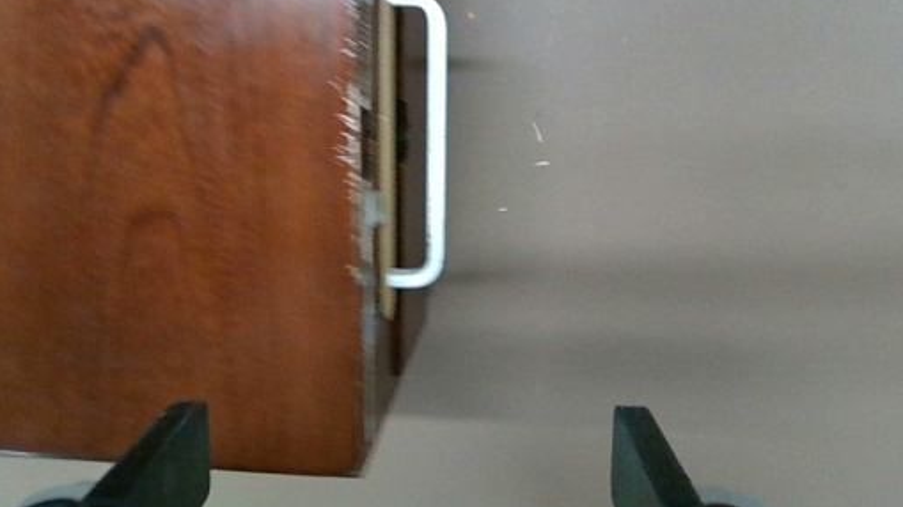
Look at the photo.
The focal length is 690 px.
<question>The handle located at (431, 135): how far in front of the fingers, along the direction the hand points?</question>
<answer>About 0.219 m</answer>
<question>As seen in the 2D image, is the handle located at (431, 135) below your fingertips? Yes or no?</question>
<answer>No</answer>
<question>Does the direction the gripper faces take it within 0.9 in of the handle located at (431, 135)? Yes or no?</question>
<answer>No</answer>
